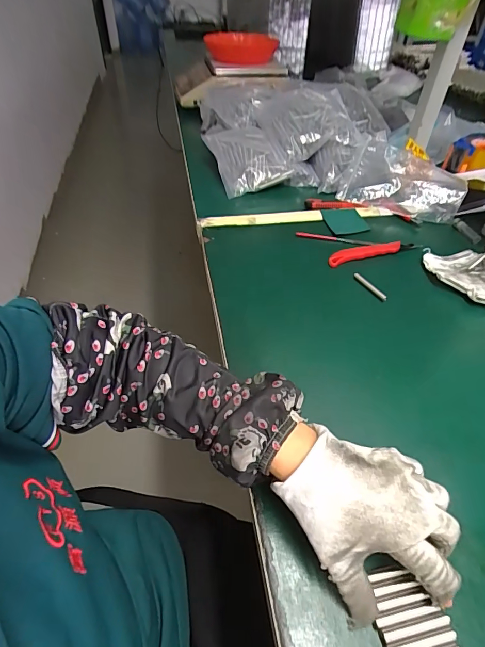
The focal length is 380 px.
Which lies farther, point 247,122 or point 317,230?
point 247,122

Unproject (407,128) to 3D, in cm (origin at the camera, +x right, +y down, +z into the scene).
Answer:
(33.1, -39.1, 75.5)

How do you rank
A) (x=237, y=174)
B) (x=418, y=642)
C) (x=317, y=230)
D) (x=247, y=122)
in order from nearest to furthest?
(x=418, y=642) → (x=317, y=230) → (x=237, y=174) → (x=247, y=122)

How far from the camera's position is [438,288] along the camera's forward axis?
52.9 cm

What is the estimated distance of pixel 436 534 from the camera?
0.25 m

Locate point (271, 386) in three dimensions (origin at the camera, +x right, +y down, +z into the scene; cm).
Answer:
(2.2, 4.9, 29.2)

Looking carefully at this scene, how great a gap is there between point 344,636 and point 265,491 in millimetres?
104

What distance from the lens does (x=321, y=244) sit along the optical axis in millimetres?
608

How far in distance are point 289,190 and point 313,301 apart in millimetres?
248

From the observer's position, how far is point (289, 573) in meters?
0.27

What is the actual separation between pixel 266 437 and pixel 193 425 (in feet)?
0.19

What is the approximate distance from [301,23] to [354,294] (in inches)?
61.62

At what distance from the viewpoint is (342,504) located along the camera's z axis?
251mm

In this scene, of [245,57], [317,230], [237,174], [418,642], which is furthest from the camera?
[245,57]

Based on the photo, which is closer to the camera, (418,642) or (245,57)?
(418,642)

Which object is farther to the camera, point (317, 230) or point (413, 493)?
point (317, 230)

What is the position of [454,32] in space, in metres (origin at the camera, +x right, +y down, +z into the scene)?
(0.345, -0.474, 0.611)

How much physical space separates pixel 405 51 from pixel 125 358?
79.23 inches

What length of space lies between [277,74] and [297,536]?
1.23m

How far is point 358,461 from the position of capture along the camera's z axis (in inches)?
10.93

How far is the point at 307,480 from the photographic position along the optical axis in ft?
0.85

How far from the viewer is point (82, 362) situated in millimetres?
269

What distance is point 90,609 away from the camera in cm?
23.5
